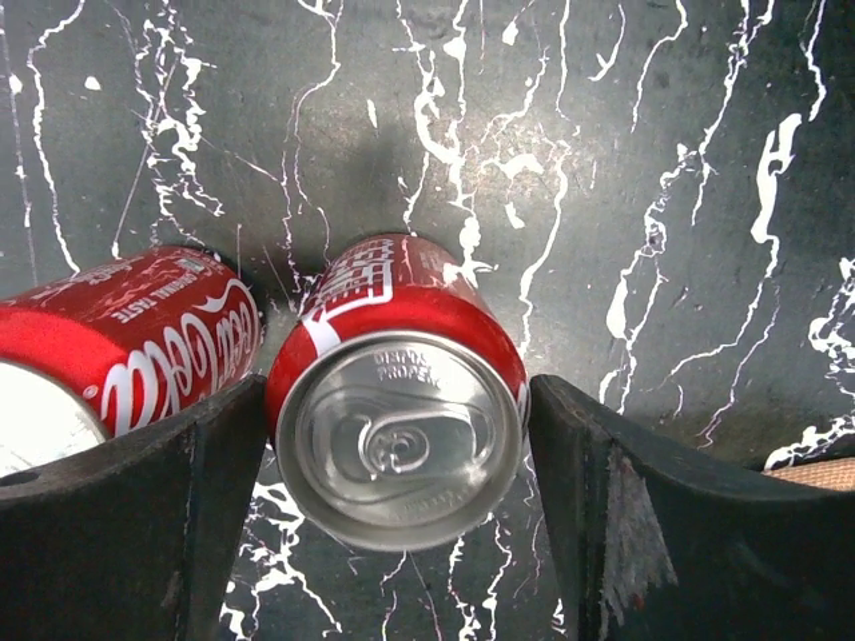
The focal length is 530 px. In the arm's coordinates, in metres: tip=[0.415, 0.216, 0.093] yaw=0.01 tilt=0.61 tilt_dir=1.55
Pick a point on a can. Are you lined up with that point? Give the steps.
Can: at (396, 399)
Spot straight below the gripper: (400, 384)
Gap right in the image ≈ 0.000 m
Gap up in the image ≈ 0.011 m (measured parallel to the ground, though from here the point appears below the landing spot)
Image right, in the arm's axes = (cos(yaw), sin(yaw)) = (cos(0.01), sin(0.01)) = (1.000, 0.010)
Image up, in the arm's axes = (-sin(yaw), cos(yaw)) = (-0.010, 1.000)
Move = gap right * image right + gap up * image up = 0.000 * (1.000, 0.010) + 0.011 * (-0.010, 1.000) = (0.000, 0.011) m
New position = tip + move = (0.415, 0.216) + (0.000, 0.011) = (0.415, 0.227) m
Distance to move = sqrt(0.000^2 + 0.011^2) = 0.011 m
Lined up (within 0.02 m)? 0.011 < 0.02, so yes
